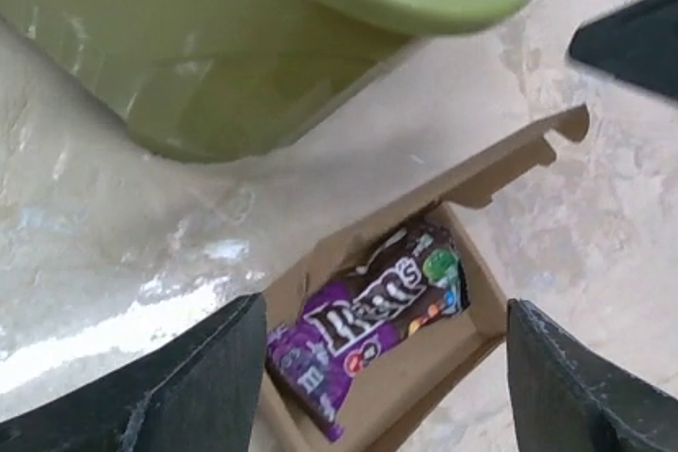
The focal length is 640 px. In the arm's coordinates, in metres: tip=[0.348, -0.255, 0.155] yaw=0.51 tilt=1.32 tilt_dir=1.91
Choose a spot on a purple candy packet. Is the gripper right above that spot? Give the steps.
Purple candy packet: at (373, 305)
Where the gripper would land: (199, 390)
Offset right in the image ≈ 0.070 m
Offset up in the image ≈ 0.042 m
Image right, in the arm's axes = (cos(yaw), sin(yaw)) = (cos(0.51), sin(0.51)) = (0.873, 0.488)
Image up, in the arm's axes = (-sin(yaw), cos(yaw)) = (-0.488, 0.873)
Move = offset right × image right + offset up × image up = 0.070 × (0.873, 0.488) + 0.042 × (-0.488, 0.873) = (0.041, 0.071) m
Goal = tip + move = (0.348, -0.255) + (0.041, 0.071) = (0.389, -0.184) m
Length of the move = √(0.041² + 0.071²) = 0.082 m
Lined up (within 0.02 m)? 0.082 ≥ 0.02, so no
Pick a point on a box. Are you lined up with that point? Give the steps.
Box: at (405, 381)
Where the gripper would land: (199, 390)
Offset right in the image ≈ 0.101 m
Offset up in the image ≈ 0.013 m
Image right, in the arm's axes = (cos(yaw), sin(yaw)) = (cos(0.51), sin(0.51)) = (0.873, 0.488)
Image up, in the arm's axes = (-sin(yaw), cos(yaw)) = (-0.488, 0.873)
Move = offset right × image right + offset up × image up = 0.101 × (0.873, 0.488) + 0.013 × (-0.488, 0.873) = (0.082, 0.061) m
Goal = tip + move = (0.348, -0.255) + (0.082, 0.061) = (0.430, -0.194) m
Length of the move = √(0.082² + 0.061²) = 0.102 m
Lined up (within 0.02 m)? 0.102 ≥ 0.02, so no
